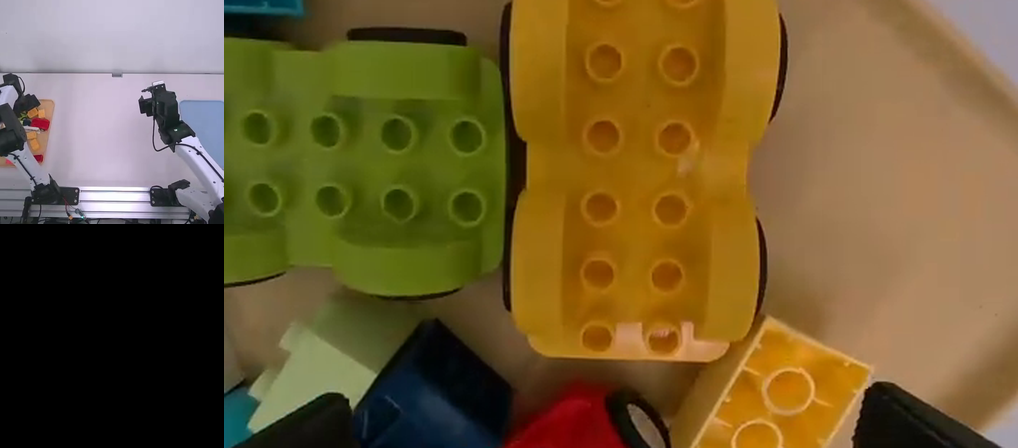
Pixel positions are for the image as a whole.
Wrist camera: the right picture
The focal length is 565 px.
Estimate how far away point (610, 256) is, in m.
0.134
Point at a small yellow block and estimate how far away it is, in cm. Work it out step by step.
Location: (771, 412)
Endpoints: (696, 380), (826, 445)
Apparent span = √((826 - 696)² + (445 - 380)²) = 145 px
Physical span ≈ 3.7 cm
Depth = focal length · physical span / apparent span = 565 · 3.7 / 145 = 14.4 cm
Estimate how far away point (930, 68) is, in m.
0.143
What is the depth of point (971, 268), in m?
0.156
